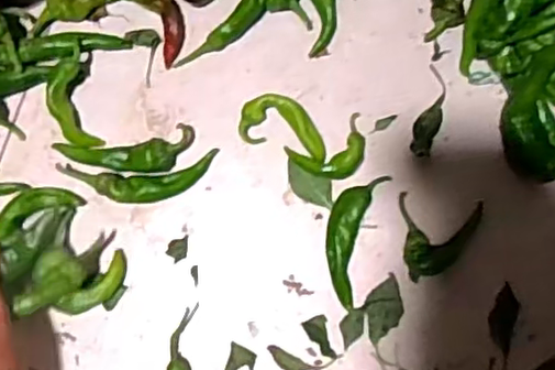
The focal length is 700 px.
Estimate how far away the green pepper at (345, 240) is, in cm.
52.2
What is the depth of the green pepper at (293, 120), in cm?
53.5
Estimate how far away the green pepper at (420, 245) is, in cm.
52.1
